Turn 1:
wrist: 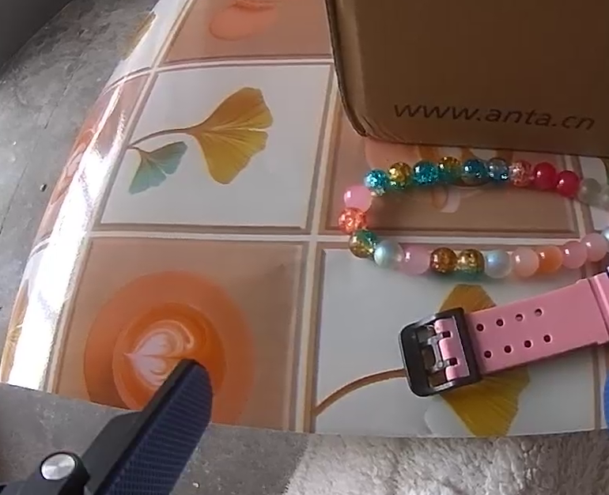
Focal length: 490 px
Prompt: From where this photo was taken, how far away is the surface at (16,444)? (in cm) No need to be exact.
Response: 70

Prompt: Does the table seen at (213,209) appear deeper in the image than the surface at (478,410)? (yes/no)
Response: yes

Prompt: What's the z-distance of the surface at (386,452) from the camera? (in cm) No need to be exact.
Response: 16

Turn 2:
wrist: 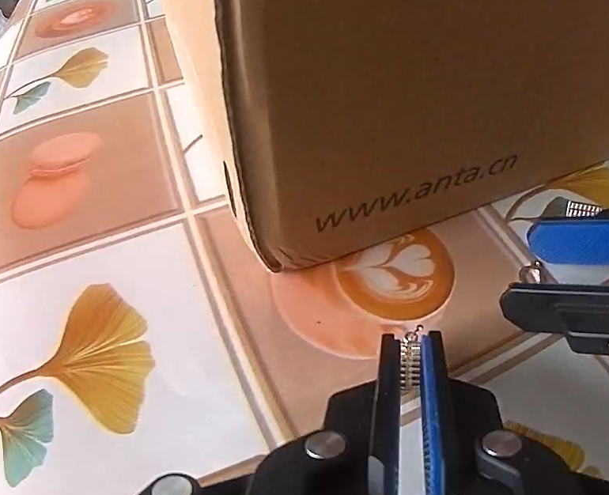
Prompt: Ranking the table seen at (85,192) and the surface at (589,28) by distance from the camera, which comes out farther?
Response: table seen at (85,192)

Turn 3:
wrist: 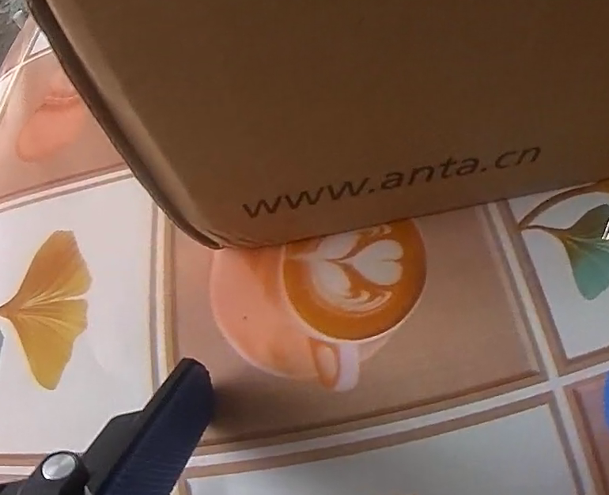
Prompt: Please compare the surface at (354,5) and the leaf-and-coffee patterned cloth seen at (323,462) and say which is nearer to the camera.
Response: surface at (354,5)

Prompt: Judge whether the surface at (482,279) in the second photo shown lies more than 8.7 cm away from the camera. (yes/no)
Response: yes

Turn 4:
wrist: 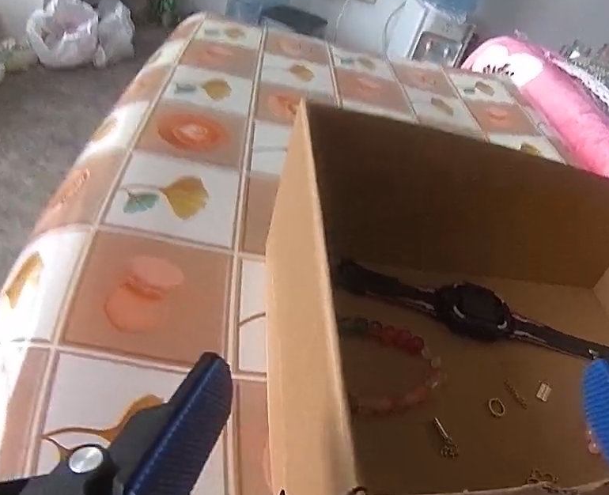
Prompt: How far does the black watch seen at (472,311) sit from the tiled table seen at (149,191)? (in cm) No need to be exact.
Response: 25

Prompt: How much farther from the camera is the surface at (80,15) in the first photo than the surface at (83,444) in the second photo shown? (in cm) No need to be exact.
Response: 113

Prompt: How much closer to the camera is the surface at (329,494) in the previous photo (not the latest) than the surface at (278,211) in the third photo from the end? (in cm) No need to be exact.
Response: 3

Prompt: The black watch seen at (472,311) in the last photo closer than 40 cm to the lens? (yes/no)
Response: yes

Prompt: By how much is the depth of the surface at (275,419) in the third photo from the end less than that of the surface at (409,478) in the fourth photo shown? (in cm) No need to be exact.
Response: 10

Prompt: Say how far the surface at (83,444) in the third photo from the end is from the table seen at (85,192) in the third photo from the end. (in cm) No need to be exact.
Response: 10

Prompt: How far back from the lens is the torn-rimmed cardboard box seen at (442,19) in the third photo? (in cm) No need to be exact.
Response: 7

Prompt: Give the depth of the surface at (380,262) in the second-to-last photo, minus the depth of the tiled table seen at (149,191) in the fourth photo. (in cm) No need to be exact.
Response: -22

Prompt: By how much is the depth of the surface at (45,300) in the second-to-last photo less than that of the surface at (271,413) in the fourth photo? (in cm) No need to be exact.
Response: 9

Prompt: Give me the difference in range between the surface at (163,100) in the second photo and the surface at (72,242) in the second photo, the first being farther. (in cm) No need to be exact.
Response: 6

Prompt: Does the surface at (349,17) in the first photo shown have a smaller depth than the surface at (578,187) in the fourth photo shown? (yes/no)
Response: yes

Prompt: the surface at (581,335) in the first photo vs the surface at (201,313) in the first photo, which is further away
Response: surface at (201,313) in the first photo

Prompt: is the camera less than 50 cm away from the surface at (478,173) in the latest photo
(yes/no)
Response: yes

